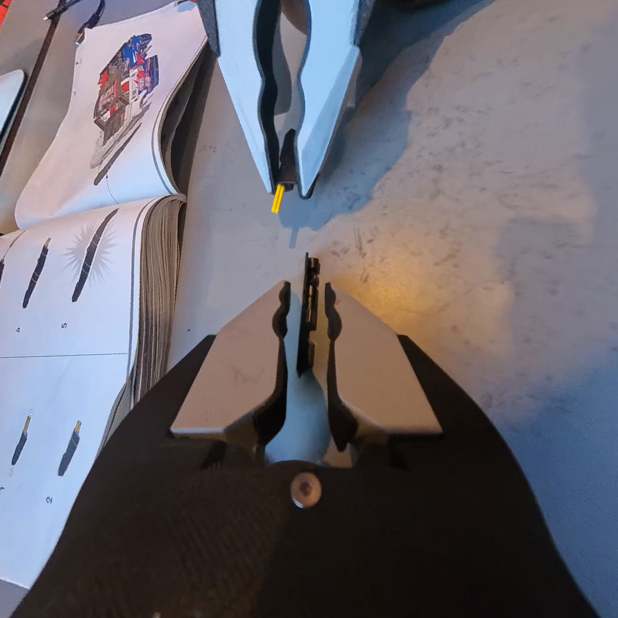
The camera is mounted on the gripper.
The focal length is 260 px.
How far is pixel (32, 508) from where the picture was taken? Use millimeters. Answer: Close to 168 mm.
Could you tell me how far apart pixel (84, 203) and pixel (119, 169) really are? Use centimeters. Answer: It's about 5.0 cm.
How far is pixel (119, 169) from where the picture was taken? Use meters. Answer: I'd say 0.198 m.
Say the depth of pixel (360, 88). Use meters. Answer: About 0.182 m.
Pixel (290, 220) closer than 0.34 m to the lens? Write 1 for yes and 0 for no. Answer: 1
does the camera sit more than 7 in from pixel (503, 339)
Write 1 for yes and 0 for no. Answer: 0
